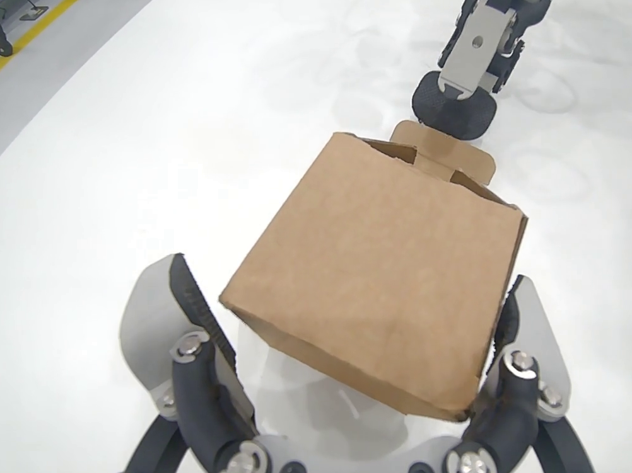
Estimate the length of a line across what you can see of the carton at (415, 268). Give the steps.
True span ≈ 8.1 cm
Edges: (285, 203), (499, 310)
Span in the image = √((499 − 285)² + (310 − 203)²) = 239 px
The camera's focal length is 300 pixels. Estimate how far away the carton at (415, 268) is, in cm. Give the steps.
Distance = focal length × true span ÷ span in the image = 300 × 8.1 ÷ 239 = 10.2 cm
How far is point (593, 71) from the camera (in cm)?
30.4
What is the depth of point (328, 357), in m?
0.09
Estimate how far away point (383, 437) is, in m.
0.15
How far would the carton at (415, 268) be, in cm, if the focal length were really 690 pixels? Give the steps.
Distance = focal length × true span ÷ span in the image = 690 × 8.1 ÷ 239 = 23.4 cm
